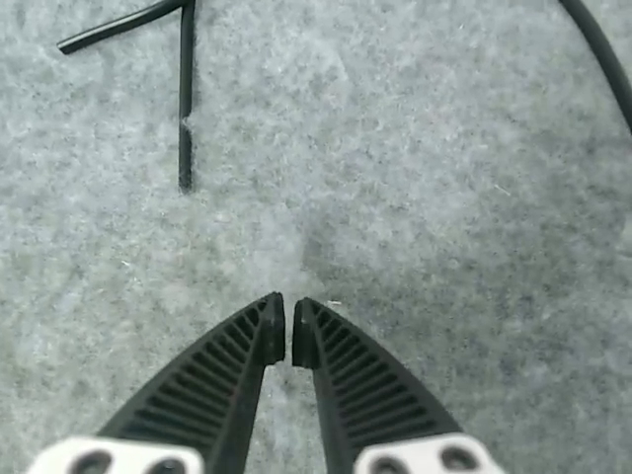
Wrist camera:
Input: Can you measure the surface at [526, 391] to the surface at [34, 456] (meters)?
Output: Approximately 0.158 m.
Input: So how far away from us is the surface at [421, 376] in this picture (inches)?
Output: About 5.5 in.
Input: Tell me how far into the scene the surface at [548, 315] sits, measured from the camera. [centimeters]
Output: 14.2 cm or so.
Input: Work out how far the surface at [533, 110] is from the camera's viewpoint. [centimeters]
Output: 15.6 cm, roughly.
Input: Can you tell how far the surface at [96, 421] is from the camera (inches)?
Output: Around 5.7 in.
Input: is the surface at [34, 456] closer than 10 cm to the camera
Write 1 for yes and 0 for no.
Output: 0
